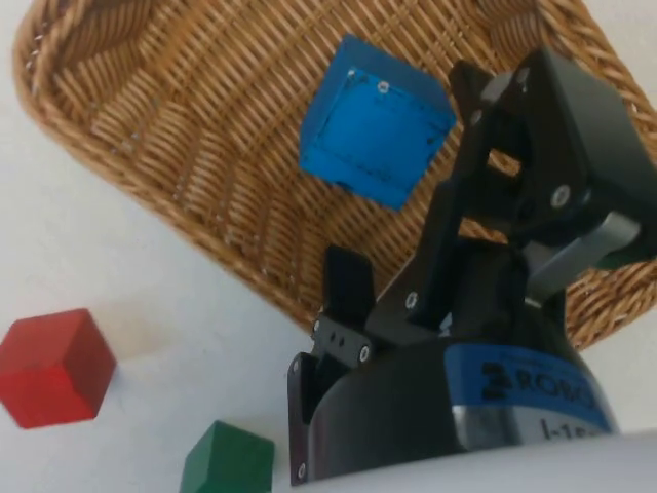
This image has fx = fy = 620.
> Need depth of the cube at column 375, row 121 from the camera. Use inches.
9.9 in
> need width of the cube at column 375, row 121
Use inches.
2.4 in
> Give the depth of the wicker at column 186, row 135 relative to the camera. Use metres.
0.297 m
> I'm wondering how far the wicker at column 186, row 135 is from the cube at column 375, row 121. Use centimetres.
9.8 cm
